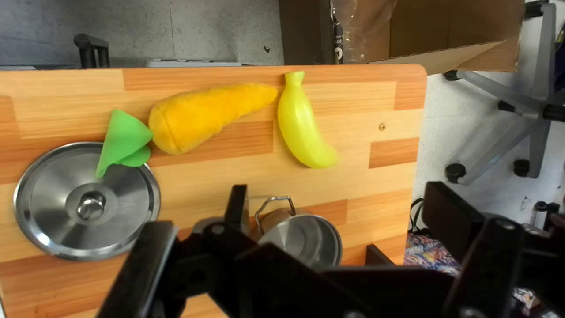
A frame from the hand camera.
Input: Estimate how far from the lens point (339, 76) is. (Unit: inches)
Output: Around 11.3 inches.
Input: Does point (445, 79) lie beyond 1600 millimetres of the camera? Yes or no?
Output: no
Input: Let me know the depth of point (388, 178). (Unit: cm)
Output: Close to 34.0 centimetres.
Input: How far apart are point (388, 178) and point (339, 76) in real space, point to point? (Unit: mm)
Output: Around 123 millimetres.
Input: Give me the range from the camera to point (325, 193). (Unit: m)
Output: It's roughly 0.320 metres from the lens.
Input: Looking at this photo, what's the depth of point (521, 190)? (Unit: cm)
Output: The camera is 134.3 centimetres from point (521, 190).
